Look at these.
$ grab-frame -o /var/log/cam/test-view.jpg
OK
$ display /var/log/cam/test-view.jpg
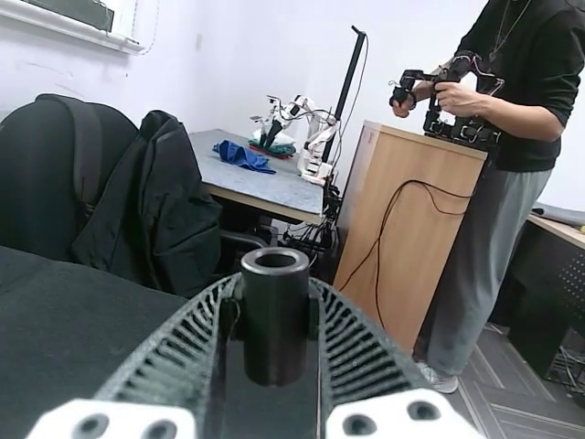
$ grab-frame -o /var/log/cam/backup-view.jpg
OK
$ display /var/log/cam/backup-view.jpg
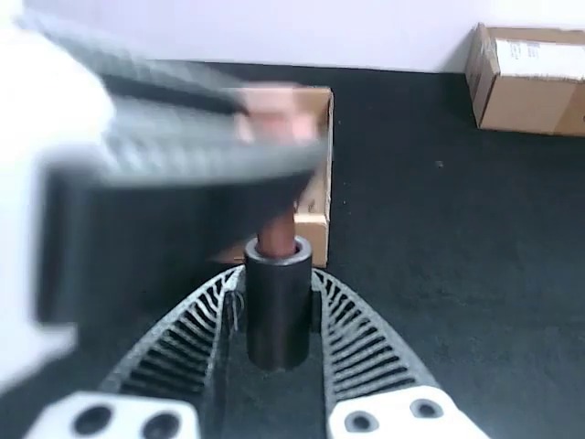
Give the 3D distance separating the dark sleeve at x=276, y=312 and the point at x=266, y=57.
40.8 centimeters
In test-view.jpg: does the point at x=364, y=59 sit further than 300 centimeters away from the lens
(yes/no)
no
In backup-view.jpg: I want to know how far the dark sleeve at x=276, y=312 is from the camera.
11.6 centimeters
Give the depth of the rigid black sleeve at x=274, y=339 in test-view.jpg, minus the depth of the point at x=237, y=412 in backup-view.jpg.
-9.3 centimeters
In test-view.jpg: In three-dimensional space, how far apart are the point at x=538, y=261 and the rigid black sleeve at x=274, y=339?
200.5 centimeters
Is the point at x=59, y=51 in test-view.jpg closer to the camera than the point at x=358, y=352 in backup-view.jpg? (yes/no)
no
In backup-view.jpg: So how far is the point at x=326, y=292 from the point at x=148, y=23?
44.2 centimeters
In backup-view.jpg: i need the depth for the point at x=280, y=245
11.3 centimeters
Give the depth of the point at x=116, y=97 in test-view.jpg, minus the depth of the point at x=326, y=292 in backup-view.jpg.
97.1 centimeters
